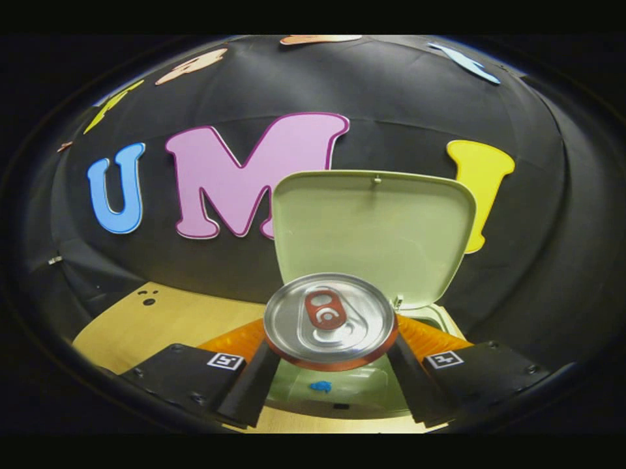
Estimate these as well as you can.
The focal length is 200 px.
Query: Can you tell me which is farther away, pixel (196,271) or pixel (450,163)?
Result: pixel (196,271)
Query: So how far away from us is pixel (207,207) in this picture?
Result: approx. 37.3 cm
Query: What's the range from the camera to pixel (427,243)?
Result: approx. 18.8 cm
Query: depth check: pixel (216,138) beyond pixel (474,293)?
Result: no
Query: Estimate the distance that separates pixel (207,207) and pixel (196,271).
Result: approx. 23.9 cm
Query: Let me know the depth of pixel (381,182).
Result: approx. 17.2 cm
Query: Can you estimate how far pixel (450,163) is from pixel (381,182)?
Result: approx. 23.7 cm
